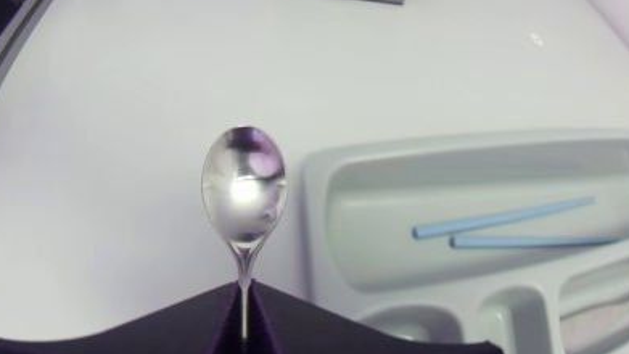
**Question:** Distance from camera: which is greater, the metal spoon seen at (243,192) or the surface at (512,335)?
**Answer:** The surface at (512,335)

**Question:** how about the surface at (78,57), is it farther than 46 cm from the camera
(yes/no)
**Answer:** No

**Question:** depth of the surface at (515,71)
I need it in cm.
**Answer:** 31.6 cm

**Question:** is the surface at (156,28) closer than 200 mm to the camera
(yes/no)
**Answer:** No

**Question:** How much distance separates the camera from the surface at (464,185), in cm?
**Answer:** 22.8 cm

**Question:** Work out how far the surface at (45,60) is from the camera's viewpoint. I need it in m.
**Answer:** 0.300 m

